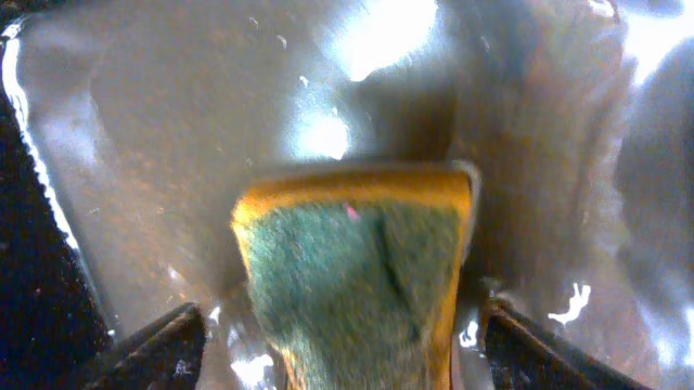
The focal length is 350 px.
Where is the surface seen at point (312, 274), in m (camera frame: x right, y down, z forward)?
(-0.007, 0.018, 0.079)

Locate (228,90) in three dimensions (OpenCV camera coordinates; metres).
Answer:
(-0.030, -0.027, 0.092)

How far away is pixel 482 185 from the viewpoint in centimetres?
8.9

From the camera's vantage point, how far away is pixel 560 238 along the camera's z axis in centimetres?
9.1

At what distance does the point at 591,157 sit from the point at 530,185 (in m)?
0.015

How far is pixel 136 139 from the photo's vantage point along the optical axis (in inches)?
3.87

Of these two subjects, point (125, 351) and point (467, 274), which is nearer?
point (125, 351)

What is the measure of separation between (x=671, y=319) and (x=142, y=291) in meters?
0.150

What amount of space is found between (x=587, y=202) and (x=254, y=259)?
3.28 inches

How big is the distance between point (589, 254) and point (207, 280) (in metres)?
0.106

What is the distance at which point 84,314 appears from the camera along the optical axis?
109 mm

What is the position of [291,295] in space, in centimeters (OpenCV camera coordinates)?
(-1.2, 2.4, 8.1)

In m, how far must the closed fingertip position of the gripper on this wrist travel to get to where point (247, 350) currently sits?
0.037

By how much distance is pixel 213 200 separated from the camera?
10.0 cm

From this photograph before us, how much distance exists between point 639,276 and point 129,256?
14.3 cm

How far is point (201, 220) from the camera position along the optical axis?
0.102 metres

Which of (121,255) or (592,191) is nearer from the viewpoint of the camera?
(592,191)

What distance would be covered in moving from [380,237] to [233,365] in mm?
73

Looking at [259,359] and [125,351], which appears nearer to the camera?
[125,351]

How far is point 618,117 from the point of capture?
8.3 cm

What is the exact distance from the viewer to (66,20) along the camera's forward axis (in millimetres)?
93

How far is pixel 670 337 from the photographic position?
9.3 centimetres

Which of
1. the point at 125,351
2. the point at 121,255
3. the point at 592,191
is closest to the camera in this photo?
the point at 125,351

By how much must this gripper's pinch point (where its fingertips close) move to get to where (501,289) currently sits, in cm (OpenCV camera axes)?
(4.3, -0.9, 0.1)

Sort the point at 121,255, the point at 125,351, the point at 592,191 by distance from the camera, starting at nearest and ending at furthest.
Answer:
the point at 125,351, the point at 592,191, the point at 121,255

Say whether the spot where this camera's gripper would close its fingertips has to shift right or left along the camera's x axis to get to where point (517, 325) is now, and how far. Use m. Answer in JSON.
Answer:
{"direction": "right", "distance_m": 0.039}
